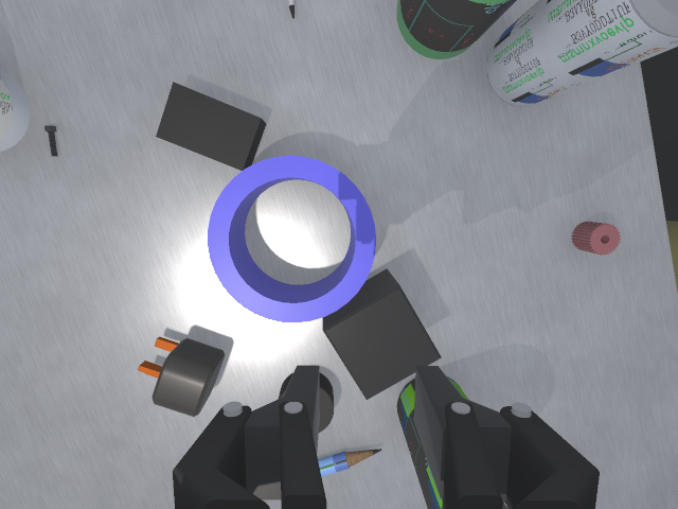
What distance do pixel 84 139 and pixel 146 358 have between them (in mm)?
161

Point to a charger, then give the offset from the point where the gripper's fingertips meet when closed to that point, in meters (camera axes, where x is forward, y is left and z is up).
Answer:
[184,374], offset (0.124, 0.108, -0.031)

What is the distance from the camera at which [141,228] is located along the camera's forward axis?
0.283 meters

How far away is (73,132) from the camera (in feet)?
0.889

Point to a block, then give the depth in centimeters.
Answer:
[379, 335], 24.4 centimeters

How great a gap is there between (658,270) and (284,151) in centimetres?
29.1

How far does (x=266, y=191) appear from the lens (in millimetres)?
281

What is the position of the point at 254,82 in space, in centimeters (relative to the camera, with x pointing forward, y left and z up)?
(27.0, 5.7, 11.6)

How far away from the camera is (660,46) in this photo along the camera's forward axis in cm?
15.9

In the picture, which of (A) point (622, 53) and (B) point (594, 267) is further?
(B) point (594, 267)

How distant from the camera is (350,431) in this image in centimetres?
31.3

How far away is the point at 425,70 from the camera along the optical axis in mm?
272

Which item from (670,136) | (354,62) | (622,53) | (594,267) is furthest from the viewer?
(670,136)

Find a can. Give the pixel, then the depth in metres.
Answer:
(576,45), 0.183 metres

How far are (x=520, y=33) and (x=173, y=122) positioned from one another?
0.211 metres

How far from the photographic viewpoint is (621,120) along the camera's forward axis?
281mm

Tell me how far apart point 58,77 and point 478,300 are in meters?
0.330

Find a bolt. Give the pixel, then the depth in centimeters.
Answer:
(52, 139), 26.7 centimeters

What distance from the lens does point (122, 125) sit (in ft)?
0.890

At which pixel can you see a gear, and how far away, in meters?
(595, 238), 0.273 meters

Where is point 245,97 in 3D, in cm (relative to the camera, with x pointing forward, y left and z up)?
(27.1, 6.4, 10.7)

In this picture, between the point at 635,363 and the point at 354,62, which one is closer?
the point at 354,62
